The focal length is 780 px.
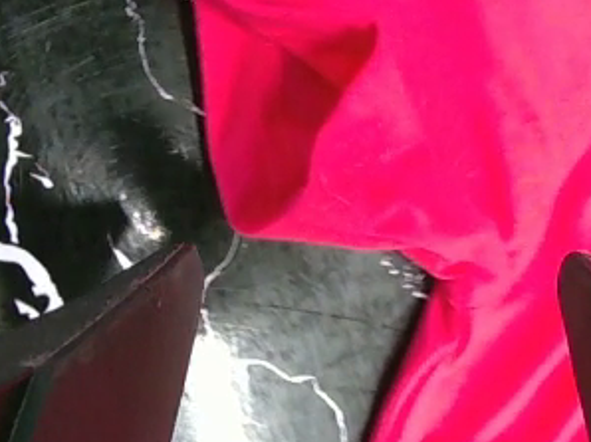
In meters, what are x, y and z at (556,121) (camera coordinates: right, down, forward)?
(0.079, -0.030, 0.225)

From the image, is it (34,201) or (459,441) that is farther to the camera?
(459,441)

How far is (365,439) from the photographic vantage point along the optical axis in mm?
221

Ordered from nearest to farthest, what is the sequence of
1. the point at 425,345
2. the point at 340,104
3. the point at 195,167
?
the point at 340,104 → the point at 195,167 → the point at 425,345

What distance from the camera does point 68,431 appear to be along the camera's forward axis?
97mm

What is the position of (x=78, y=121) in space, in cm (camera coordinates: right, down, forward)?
(-5.0, -2.3, 18.5)

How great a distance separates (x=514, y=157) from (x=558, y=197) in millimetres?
20

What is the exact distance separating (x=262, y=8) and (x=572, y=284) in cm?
9.2

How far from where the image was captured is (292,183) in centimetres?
18.6

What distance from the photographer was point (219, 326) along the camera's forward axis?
0.664 ft

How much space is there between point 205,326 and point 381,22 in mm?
87

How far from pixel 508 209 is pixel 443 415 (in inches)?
2.47

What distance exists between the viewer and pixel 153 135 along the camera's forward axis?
19.1 cm

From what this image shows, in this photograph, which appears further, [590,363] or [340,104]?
[340,104]

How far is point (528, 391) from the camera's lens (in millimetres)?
225

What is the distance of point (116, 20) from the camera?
0.606 feet

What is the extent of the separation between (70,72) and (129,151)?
2.2cm

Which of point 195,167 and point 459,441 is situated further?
point 459,441

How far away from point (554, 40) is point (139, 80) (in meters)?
0.122

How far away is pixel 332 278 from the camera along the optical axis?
0.695 ft

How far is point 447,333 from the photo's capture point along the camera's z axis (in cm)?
21.6

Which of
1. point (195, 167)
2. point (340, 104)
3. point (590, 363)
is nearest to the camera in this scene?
point (590, 363)

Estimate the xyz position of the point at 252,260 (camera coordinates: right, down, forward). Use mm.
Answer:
(-10, 10, 203)
